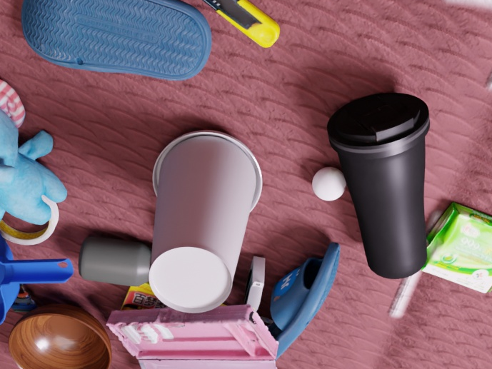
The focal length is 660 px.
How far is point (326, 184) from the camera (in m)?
0.765
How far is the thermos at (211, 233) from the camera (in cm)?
72.3
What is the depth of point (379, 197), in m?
0.703
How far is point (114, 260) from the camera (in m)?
0.841
